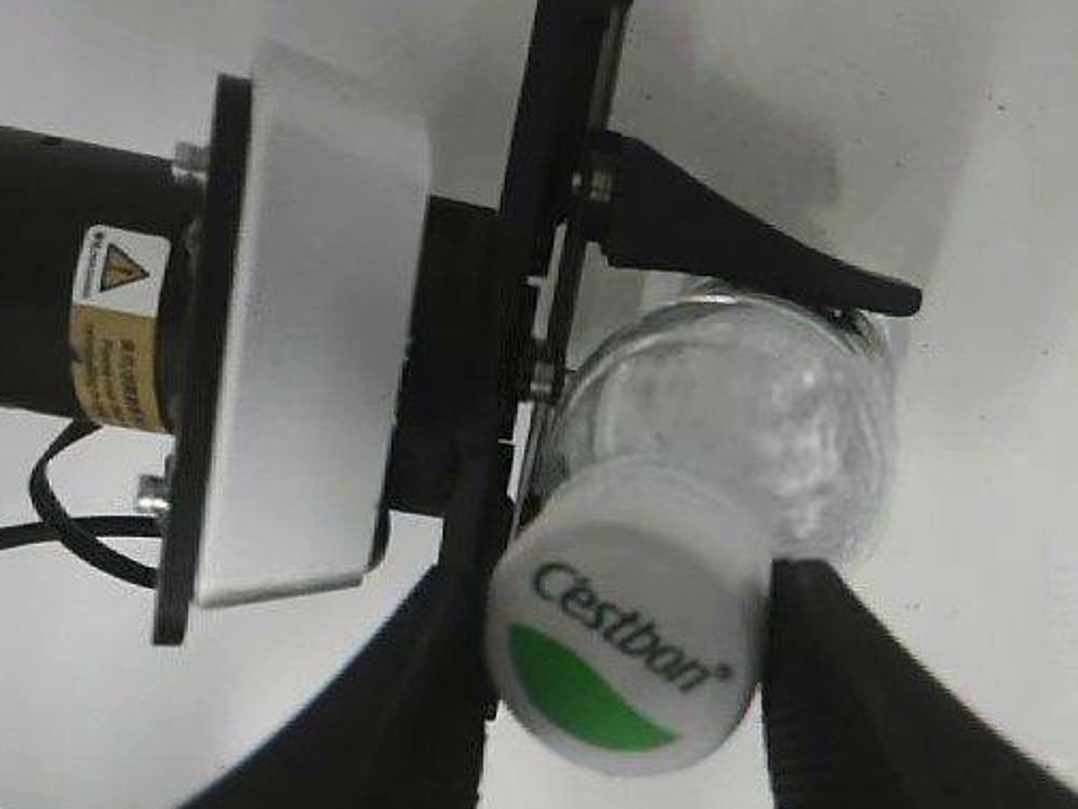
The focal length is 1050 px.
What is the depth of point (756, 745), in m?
0.32
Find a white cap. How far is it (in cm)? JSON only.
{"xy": [627, 600], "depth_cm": 10.8}
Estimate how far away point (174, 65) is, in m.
0.30
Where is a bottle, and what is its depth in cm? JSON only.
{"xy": [717, 444], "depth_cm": 16.7}
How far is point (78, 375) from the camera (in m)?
0.20
